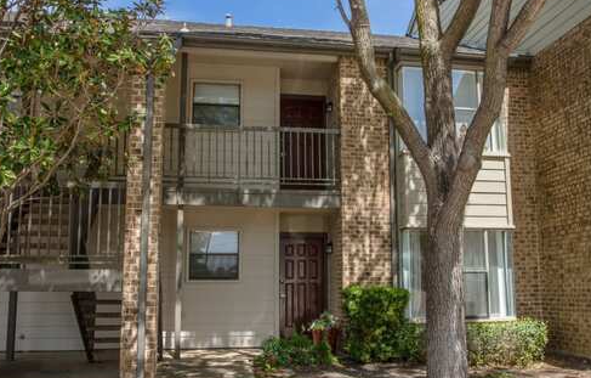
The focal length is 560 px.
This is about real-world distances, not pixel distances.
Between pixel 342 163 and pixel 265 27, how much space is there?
16.0ft

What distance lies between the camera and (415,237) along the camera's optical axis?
34.8ft

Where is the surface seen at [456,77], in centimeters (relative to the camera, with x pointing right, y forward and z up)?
(324, 1114, 224)

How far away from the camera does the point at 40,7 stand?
664 centimetres

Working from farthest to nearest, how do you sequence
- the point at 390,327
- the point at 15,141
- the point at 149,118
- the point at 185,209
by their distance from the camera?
the point at 185,209, the point at 390,327, the point at 149,118, the point at 15,141

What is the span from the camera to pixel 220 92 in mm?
12242

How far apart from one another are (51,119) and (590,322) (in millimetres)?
9154

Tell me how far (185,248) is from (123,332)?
4.16m

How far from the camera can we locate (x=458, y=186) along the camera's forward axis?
689cm

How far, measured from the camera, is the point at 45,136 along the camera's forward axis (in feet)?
20.4

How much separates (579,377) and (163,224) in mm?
8089

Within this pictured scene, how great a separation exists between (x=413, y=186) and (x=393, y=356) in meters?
3.15

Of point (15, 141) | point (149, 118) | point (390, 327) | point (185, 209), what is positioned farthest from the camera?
point (185, 209)

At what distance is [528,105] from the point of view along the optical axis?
1152cm

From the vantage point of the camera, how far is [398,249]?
1049cm

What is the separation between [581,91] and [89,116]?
8.42 meters

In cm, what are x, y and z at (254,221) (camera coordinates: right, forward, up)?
(-88, 1210, -71)

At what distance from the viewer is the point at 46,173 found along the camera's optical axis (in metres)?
6.75

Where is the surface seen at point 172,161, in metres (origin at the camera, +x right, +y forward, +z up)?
(-2.39, 11.09, 0.55)

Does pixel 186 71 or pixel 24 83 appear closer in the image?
pixel 24 83

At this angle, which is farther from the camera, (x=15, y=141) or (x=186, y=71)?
(x=186, y=71)

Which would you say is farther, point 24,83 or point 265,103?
point 265,103

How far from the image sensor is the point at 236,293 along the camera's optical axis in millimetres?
11801
